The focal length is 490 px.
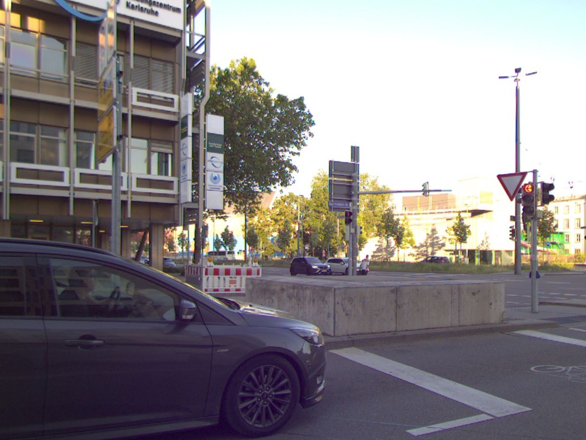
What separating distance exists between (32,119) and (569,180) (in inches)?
1529

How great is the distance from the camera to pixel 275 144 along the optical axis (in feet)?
125

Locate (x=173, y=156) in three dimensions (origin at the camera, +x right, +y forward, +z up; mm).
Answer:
(-6264, 26414, 3175)

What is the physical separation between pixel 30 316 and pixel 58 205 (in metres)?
22.3

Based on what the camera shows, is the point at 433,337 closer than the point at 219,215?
Yes

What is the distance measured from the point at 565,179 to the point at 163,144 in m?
32.6

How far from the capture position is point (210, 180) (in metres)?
28.1

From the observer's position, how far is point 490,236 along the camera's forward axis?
7698cm

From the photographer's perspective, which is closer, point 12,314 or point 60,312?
point 12,314

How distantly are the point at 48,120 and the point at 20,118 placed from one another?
111 centimetres

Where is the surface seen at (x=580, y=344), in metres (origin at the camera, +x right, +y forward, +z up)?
(4.45, 7.31, -1.85)

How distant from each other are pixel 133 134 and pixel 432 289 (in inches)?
819

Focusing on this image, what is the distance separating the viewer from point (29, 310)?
3.15 metres

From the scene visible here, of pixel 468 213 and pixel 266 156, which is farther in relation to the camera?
pixel 468 213

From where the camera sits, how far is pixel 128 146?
2862 centimetres

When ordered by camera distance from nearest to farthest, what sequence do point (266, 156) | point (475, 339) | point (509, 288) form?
point (475, 339) < point (509, 288) < point (266, 156)

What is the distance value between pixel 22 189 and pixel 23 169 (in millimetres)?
1367

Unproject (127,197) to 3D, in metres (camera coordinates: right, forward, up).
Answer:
(-7.92, 24.22, 1.01)

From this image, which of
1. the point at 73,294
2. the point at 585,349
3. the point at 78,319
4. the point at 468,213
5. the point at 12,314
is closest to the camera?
the point at 12,314

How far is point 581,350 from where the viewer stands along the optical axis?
695cm

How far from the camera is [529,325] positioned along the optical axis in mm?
9048

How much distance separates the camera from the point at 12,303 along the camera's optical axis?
121 inches

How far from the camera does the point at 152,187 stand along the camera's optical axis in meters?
24.7
